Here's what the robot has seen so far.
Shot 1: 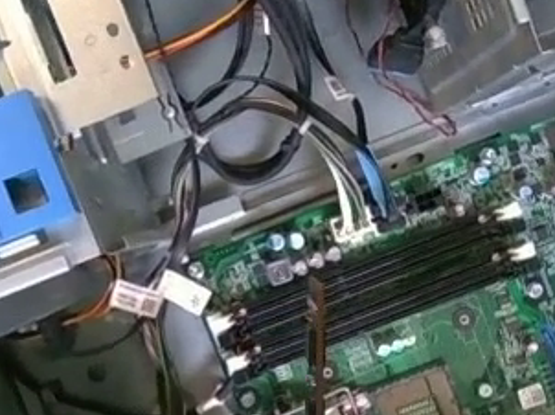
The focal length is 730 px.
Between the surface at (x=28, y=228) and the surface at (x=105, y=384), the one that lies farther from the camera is the surface at (x=105, y=384).
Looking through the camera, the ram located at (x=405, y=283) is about 0.36 m away.
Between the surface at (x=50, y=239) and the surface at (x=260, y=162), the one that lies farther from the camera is the surface at (x=260, y=162).
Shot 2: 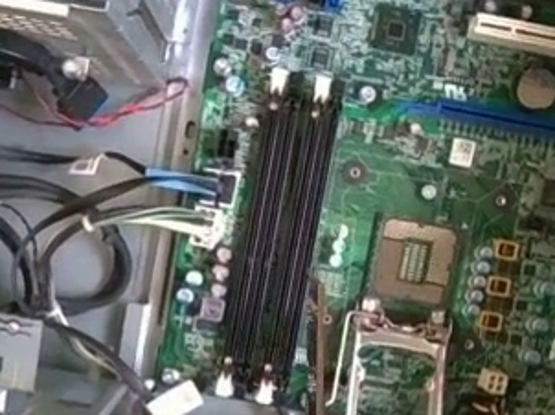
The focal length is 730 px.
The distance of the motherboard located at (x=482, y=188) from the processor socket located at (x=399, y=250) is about 0.05 m.
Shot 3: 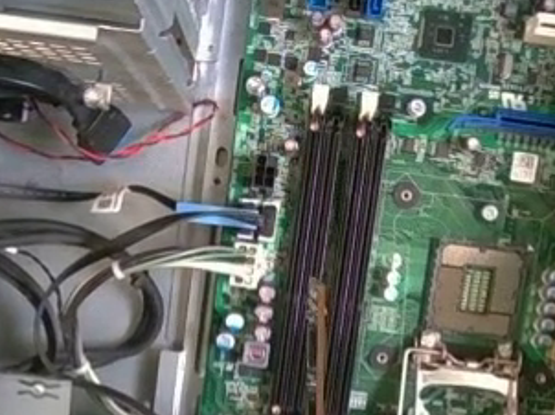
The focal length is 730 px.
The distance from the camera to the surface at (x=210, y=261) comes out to 0.29 m.
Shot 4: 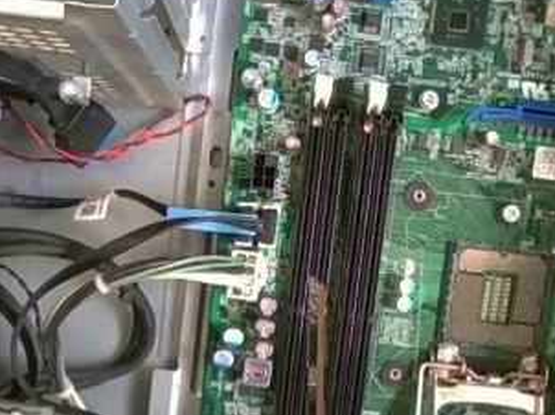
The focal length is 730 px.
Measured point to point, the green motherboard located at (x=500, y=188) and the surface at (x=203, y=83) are 0.13 m apart.
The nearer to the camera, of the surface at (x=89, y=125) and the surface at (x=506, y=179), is the surface at (x=89, y=125).
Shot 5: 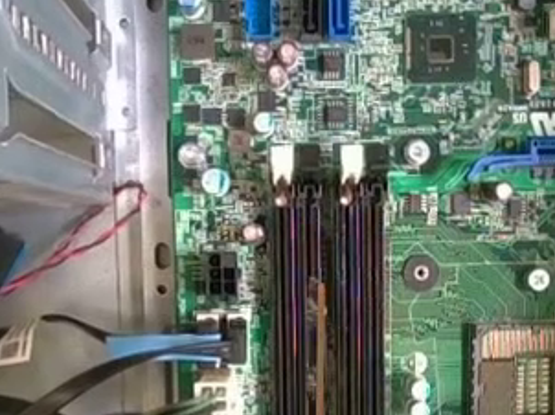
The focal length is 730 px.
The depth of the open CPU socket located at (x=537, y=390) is 0.24 m.
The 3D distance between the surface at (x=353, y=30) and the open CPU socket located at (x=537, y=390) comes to 0.13 m.
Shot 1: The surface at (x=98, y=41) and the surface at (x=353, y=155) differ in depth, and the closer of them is the surface at (x=98, y=41).
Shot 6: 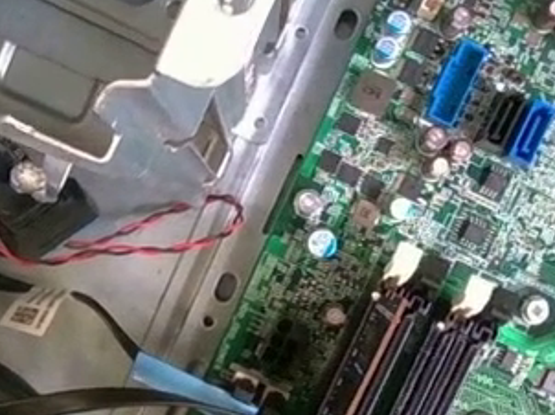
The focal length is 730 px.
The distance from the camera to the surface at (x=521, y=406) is 0.21 m.
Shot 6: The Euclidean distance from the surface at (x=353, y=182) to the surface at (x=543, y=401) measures 0.09 m.
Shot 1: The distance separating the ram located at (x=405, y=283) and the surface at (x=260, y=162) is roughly 0.10 m.
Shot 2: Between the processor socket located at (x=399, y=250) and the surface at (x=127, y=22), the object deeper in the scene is the processor socket located at (x=399, y=250).
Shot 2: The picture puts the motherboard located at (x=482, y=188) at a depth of 0.37 m.
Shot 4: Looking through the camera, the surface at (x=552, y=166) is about 0.31 m away.
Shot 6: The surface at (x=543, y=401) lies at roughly 0.21 m from the camera.
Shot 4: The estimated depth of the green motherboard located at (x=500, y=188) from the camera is 0.30 m.
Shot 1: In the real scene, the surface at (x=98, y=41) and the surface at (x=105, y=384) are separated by 0.21 m, point to point.
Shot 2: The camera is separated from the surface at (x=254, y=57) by 0.37 m.
